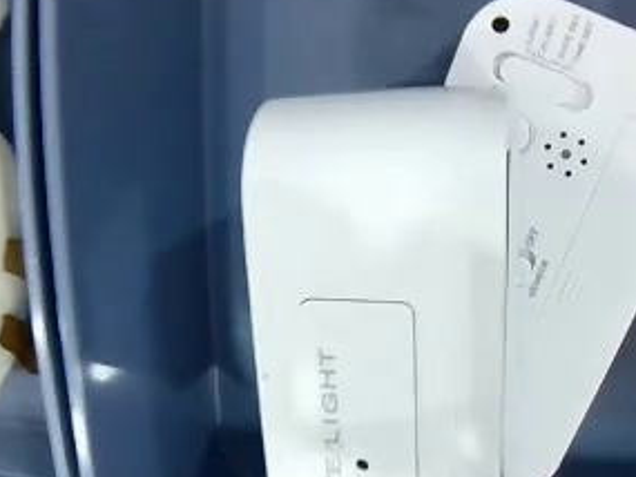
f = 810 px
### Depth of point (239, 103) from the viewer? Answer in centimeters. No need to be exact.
27 centimeters.

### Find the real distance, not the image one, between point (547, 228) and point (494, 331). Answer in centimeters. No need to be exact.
7 centimeters.

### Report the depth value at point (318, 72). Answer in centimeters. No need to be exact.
26 centimeters.

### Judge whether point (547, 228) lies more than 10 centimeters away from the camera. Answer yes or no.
Yes.

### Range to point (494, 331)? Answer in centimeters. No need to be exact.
14 centimeters.

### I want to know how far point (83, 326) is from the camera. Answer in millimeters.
202 millimeters.

